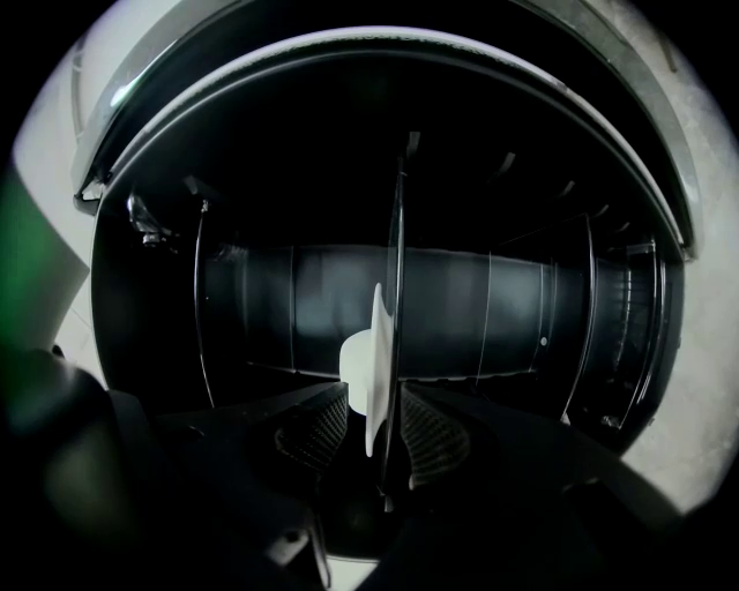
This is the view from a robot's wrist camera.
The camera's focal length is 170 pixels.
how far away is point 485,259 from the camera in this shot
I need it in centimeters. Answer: 34 centimeters.
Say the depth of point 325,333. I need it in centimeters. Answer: 38 centimeters.
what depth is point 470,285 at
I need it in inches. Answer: 14 inches.
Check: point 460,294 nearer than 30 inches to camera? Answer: Yes.
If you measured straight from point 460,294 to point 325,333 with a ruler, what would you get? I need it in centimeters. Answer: 31 centimeters.
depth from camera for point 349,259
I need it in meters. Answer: 0.36 meters.
